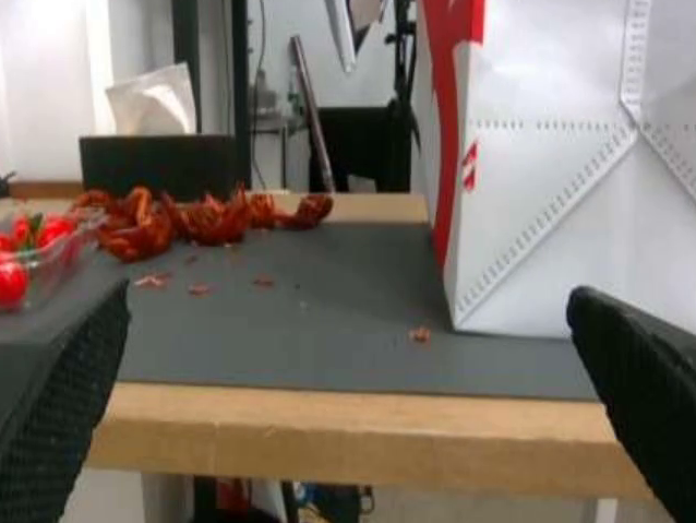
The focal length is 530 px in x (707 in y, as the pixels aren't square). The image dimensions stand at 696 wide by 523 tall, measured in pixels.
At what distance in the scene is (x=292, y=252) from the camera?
52.9 centimetres

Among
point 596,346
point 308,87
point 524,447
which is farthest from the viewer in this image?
point 308,87

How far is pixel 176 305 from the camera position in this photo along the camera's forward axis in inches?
15.39

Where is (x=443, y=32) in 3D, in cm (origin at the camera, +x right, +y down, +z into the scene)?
(6.4, -11.6, 36.6)

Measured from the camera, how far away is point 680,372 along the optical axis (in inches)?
3.71

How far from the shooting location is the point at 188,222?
556 mm

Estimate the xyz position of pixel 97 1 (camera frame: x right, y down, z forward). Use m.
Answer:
(-0.424, -0.330, 0.865)

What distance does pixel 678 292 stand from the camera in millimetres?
328

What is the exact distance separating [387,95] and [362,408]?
2.728 m

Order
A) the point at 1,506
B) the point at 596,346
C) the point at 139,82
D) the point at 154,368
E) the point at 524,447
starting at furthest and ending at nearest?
the point at 139,82 > the point at 154,368 > the point at 524,447 > the point at 596,346 > the point at 1,506

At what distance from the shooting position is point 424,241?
0.581 m

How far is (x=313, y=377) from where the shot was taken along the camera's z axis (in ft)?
0.950

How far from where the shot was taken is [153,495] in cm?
111.7

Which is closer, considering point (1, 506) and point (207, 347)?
point (1, 506)

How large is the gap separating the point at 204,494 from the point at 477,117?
1.163m

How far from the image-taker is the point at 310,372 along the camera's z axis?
29.5cm

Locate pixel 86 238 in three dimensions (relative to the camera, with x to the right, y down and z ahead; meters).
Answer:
(-0.236, -0.015, 0.459)

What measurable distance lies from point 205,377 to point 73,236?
0.697ft

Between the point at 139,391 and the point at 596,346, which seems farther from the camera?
the point at 139,391

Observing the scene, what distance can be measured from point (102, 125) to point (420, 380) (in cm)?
78.1

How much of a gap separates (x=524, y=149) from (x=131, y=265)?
34.7cm

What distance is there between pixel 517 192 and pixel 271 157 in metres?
1.716
